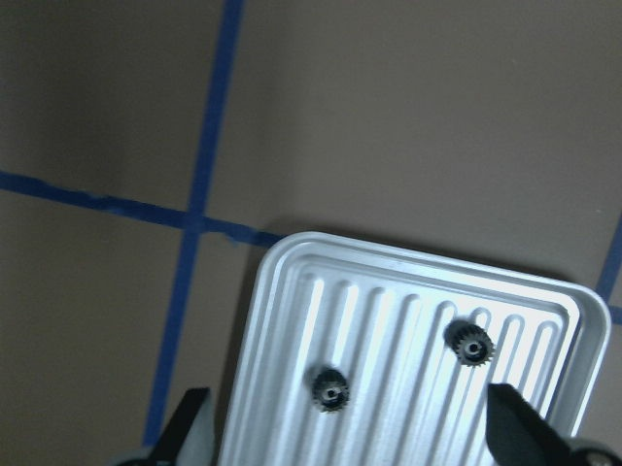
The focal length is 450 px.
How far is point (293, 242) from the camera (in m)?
0.24
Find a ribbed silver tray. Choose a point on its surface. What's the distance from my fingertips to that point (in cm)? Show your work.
Where the fingertips would meet: at (346, 395), depth: about 16.0 cm
Ribbed silver tray: at (398, 291), depth: about 25.2 cm
Ahead = object depth - fingertip depth = 25.2 - 16.0 = 9.2 cm
Right of the fingertips: about 3.6 cm
Down from the fingertips: about -2.5 cm
Straight-line distance = sqrt(ahead^2 + right^2 + down^2) = sqrt(9.2^2 + 3.6^2 + (-2.5)^2) = 10.2 cm
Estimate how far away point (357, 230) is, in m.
0.25
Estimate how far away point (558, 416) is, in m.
0.27
